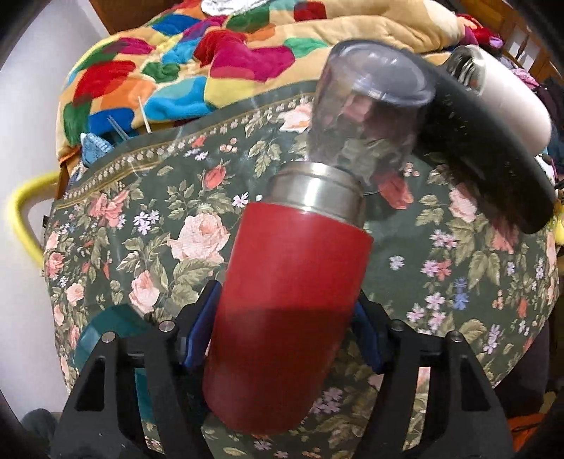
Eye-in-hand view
is the camera less than 10 inches away from the spot at (x=105, y=222)
Yes.
Can you tell how far the teal cup is from the camera? Round it. Say it as you would aloud. Not visible? Then just say 'none'.
Four inches.
2 inches — is the spot at (x=394, y=85) closer than that to the camera?
No.
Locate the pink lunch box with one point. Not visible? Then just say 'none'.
none
Which one's further back, the floral tablecloth located at (x=148, y=226) or the spot at (x=382, y=300)? Not visible? Then just say 'none'.
The floral tablecloth located at (x=148, y=226).
